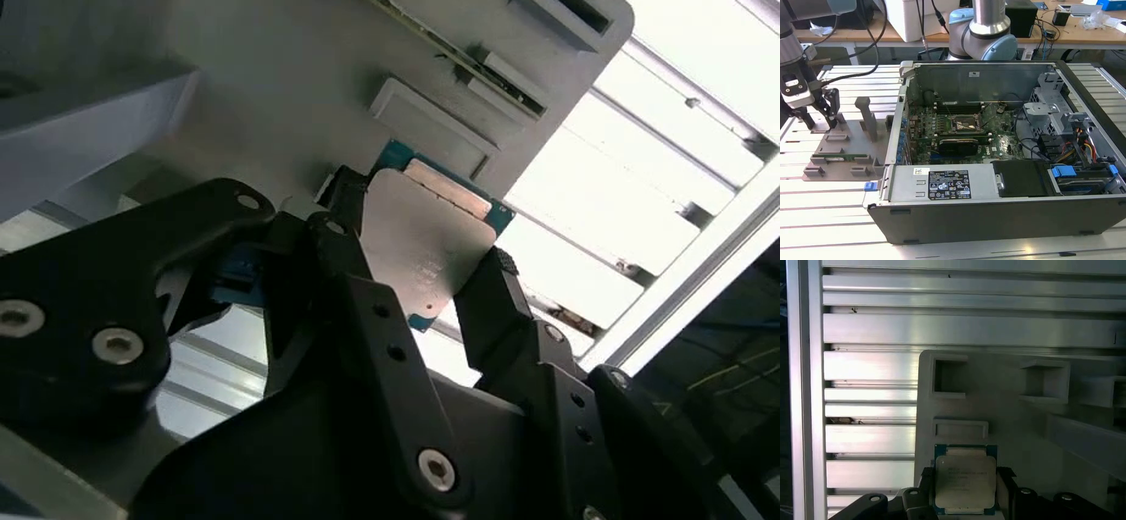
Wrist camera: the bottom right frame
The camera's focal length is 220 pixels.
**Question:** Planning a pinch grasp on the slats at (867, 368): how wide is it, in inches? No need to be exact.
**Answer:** Roughly 1 inch

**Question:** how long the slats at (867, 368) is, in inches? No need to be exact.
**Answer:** Roughly 4 inches

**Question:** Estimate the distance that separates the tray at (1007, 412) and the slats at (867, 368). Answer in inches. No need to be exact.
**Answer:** Roughly 6 inches

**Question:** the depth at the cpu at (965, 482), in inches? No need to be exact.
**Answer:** Roughly 6 inches

